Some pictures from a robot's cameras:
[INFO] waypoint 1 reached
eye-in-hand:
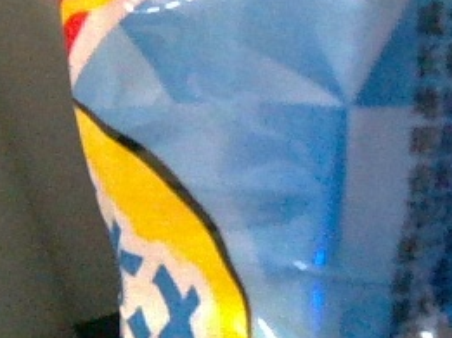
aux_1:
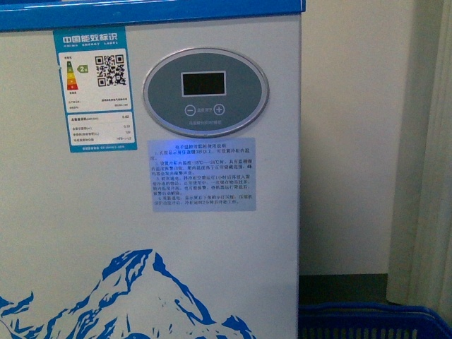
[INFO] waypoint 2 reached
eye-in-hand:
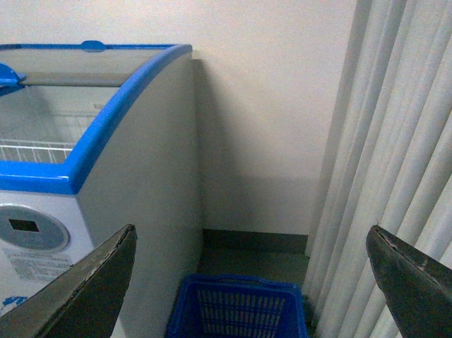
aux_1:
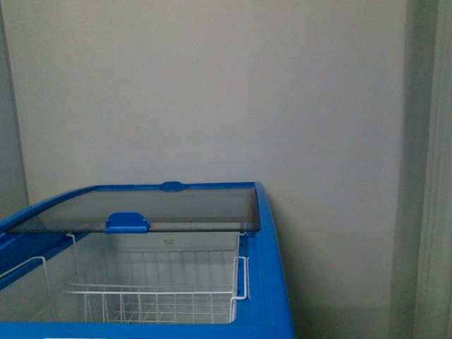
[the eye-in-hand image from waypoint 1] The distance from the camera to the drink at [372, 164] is 6.0cm.
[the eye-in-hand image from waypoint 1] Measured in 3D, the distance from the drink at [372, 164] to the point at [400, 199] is 0.4cm.
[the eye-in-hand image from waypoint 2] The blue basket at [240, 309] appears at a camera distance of 80.4cm.
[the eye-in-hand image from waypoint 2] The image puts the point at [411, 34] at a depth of 40.7cm.
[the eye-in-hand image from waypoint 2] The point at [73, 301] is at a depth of 6.5cm.
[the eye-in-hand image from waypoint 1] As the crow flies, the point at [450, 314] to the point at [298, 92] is 2.5cm.
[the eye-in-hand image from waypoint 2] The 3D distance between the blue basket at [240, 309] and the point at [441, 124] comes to 68.7cm.
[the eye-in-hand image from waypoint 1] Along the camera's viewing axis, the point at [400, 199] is 6.1cm out.
